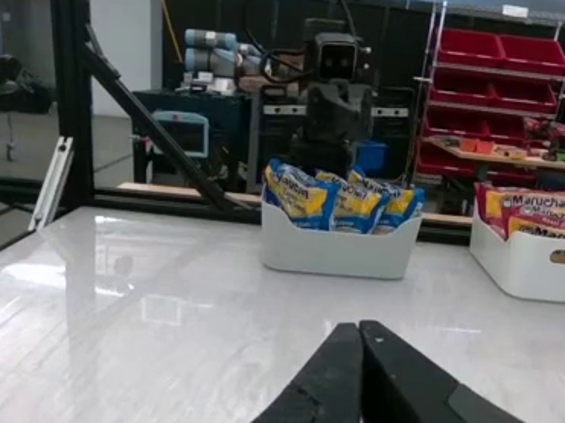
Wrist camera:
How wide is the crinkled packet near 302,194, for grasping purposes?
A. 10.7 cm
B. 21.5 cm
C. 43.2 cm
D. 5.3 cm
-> D
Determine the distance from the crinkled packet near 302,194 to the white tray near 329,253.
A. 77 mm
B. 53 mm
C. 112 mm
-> A
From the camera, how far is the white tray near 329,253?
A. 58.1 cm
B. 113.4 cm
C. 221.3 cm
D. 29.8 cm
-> A
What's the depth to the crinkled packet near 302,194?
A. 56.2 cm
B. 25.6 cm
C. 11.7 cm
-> A
